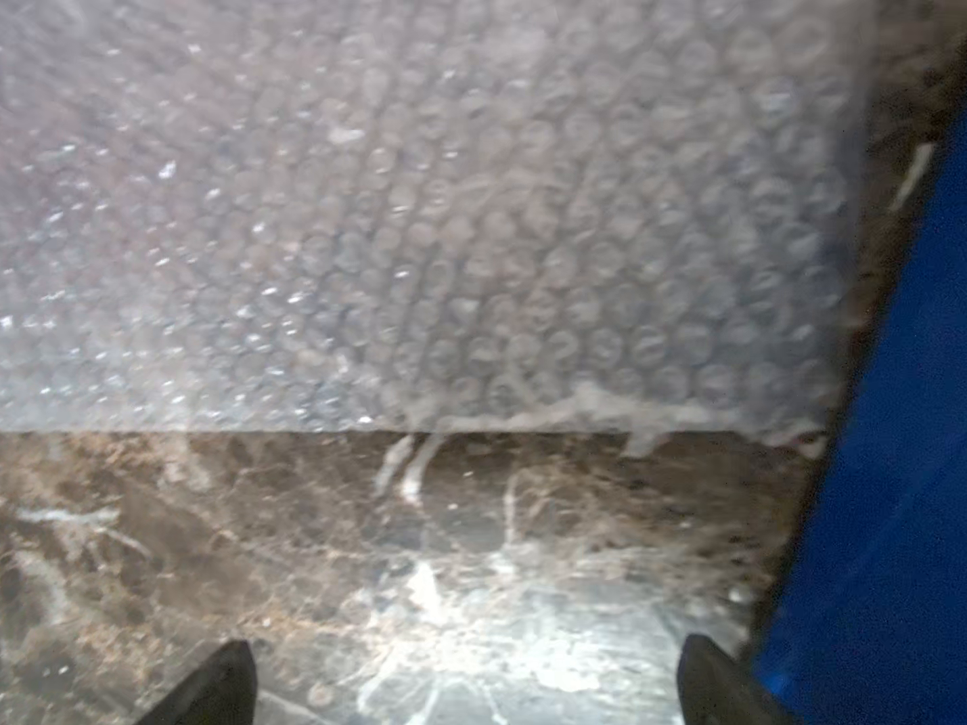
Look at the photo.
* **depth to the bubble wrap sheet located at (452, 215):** 11.9 centimetres
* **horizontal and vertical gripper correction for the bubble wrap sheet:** left by 0.5 centimetres, up by 7.6 centimetres
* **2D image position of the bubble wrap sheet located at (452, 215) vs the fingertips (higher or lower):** higher
